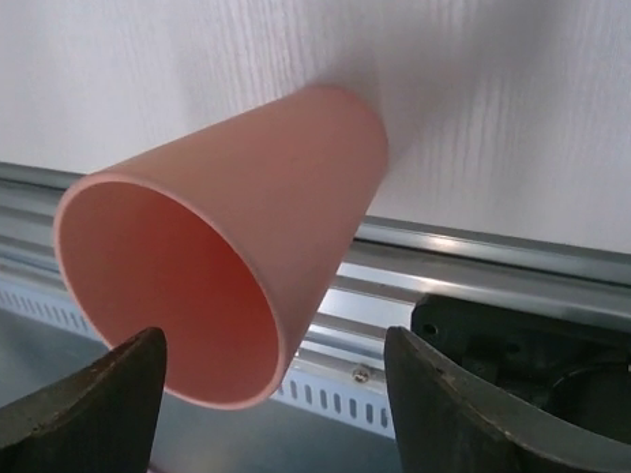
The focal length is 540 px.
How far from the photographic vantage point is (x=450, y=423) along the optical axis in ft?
0.297

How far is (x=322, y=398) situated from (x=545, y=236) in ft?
0.610

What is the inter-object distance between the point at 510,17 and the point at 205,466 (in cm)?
43.3

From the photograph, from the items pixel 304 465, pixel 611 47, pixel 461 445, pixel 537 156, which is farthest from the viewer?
pixel 304 465

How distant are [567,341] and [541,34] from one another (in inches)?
5.21

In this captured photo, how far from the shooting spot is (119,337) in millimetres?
184

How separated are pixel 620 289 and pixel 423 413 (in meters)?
0.165

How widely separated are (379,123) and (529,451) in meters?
0.186

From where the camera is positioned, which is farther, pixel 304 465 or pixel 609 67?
pixel 304 465

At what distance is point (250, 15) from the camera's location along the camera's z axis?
0.236 meters

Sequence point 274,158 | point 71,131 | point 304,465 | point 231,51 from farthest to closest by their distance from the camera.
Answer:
point 304,465 > point 71,131 > point 231,51 > point 274,158

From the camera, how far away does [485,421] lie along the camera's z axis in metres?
0.082

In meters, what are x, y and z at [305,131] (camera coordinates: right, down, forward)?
(-0.004, -0.037, 0.191)

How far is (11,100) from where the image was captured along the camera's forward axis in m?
0.336

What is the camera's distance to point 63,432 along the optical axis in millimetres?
74

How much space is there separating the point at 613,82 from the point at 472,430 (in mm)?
160

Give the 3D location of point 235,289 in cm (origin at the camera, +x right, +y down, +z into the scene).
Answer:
(-3.2, 2.1, 21.1)

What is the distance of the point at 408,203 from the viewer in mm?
253

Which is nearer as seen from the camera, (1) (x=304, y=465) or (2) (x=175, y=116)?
(2) (x=175, y=116)

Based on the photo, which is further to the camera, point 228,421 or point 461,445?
point 228,421

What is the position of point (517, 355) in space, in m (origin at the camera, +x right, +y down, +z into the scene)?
(0.098, 0.058, 0.261)

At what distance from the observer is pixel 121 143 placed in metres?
0.315

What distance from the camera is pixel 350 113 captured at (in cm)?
22.1
